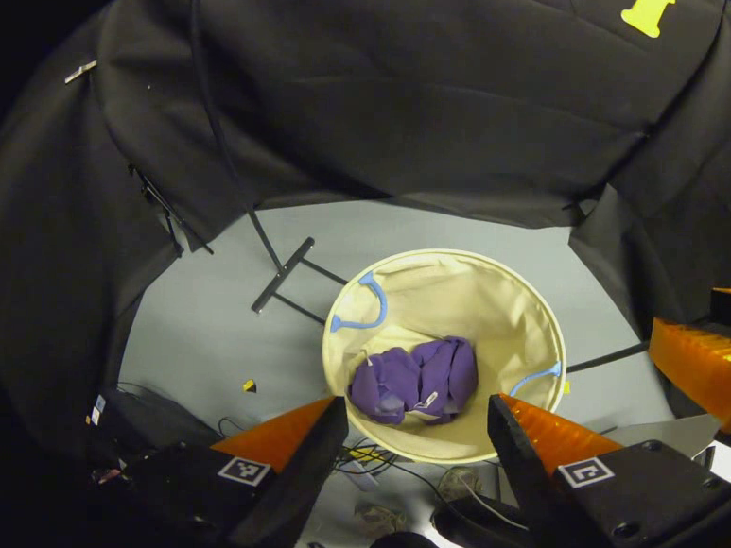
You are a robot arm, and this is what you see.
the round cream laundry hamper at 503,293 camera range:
50 cm
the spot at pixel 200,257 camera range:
104 cm
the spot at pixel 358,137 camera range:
70 cm
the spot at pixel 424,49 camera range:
45 cm
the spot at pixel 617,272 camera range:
87 cm
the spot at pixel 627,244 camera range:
80 cm
